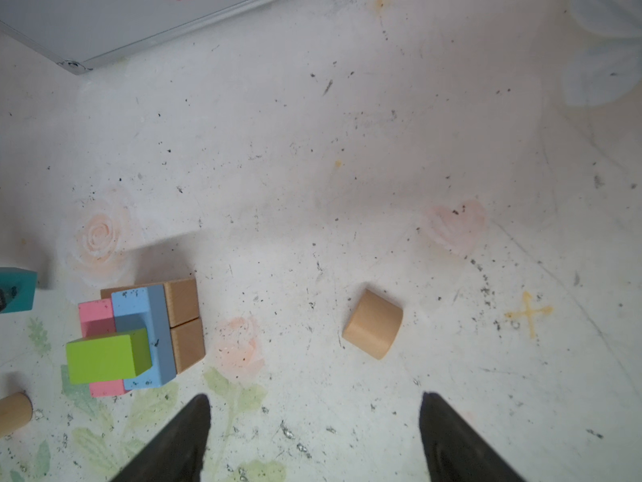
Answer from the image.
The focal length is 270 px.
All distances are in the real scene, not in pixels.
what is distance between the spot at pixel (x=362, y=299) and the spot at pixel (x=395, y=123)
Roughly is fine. It's about 0.11 meters.
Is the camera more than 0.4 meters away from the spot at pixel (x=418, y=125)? No.
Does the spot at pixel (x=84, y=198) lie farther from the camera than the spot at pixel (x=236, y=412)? Yes.
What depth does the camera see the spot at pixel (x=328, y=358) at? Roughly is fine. Maybe 0.19 meters.
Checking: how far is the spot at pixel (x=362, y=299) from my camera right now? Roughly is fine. It's 0.18 meters away.
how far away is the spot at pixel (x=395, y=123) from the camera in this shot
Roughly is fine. It's about 0.18 meters away.
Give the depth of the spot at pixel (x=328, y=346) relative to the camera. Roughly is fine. 0.19 meters from the camera.
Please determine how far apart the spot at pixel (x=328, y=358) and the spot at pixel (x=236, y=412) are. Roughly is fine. They're about 0.08 meters apart.
